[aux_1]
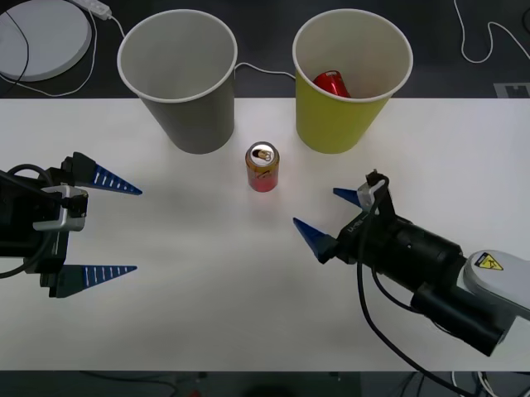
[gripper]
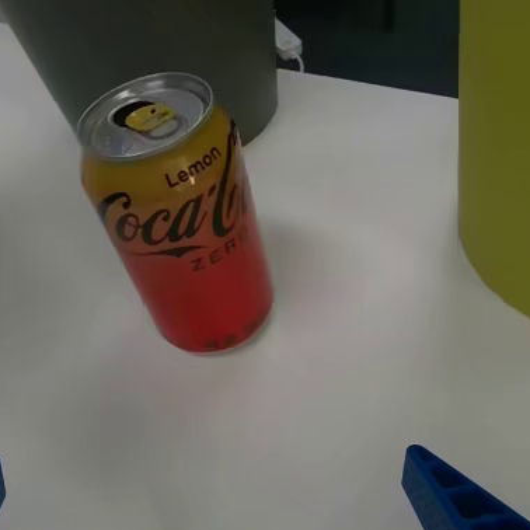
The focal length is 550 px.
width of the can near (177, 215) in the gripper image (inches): 2.5
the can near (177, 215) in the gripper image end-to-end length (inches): 5.3
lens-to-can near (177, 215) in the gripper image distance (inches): 8.5
